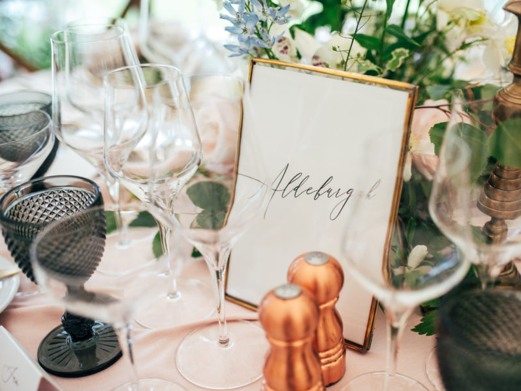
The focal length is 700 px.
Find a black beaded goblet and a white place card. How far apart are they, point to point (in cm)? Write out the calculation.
Black beaded goblet: at (19, 236), depth: about 45.5 cm
White place card: at (19, 378), depth: about 43.9 cm
Difference in the image plane: about 8.8 cm
Depth difference = 45.5 - 43.9 = 1.6 cm
Total distance = sqrt(difference in the image plane^2 + depth difference^2) = sqrt(8.8^2 + 1.6^2) = 8.9 cm
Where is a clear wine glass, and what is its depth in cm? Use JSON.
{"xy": [221, 228], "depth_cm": 48.5}
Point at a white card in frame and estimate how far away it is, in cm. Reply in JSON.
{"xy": [316, 174], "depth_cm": 49.6}
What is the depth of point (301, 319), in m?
0.41
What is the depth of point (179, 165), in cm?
50.4
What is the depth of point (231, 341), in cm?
51.7
